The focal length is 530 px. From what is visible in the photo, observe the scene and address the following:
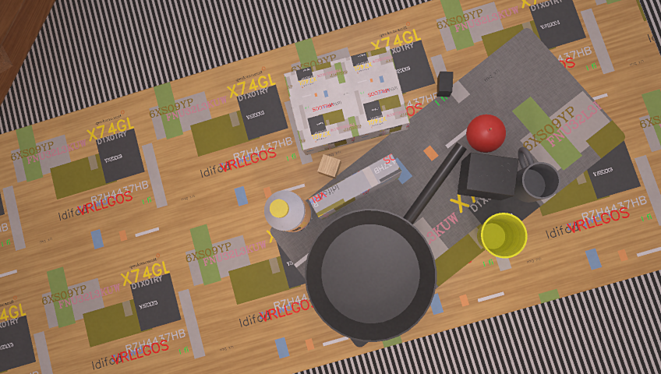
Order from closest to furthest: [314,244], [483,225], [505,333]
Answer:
[483,225], [314,244], [505,333]

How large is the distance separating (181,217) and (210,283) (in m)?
0.142

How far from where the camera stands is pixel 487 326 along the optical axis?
184.1 cm

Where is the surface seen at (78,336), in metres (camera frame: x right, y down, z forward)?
(-0.495, 0.293, 1.040)

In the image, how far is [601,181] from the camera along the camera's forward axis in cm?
99.5

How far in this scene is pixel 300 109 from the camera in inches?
39.04

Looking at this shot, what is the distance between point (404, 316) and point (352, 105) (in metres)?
0.402

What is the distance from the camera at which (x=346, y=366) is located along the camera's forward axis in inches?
73.36

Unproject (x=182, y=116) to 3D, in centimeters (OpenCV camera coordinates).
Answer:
(-29.8, -14.3, 107.1)

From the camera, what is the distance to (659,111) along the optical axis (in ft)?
3.281

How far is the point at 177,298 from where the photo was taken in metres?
1.033

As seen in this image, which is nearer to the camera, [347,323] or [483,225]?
[483,225]

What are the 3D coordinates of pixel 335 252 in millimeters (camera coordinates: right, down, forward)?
(10, 126, 1013)

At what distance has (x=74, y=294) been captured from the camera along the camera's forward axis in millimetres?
1049

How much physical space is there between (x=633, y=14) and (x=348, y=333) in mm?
816

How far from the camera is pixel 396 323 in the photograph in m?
0.975

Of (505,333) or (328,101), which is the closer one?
(328,101)

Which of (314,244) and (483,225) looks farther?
(314,244)

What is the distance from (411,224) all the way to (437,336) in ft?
3.339

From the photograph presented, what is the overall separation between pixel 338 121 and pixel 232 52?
117.2cm

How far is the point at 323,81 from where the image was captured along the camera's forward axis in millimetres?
994

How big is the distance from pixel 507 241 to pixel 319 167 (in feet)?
1.228

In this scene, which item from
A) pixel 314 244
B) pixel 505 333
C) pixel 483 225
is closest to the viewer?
pixel 483 225
